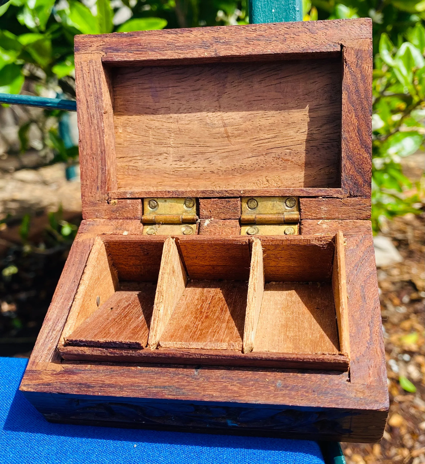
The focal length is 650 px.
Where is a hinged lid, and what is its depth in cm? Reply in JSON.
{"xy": [223, 113], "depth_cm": 32.7}
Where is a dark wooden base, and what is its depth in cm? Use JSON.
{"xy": [220, 385], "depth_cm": 26.6}
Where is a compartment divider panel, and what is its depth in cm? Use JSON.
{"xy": [340, 293], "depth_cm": 27.9}
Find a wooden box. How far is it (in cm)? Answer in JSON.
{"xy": [221, 236], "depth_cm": 31.1}
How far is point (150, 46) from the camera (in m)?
0.317
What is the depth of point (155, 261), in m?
0.326
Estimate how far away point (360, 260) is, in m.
0.294
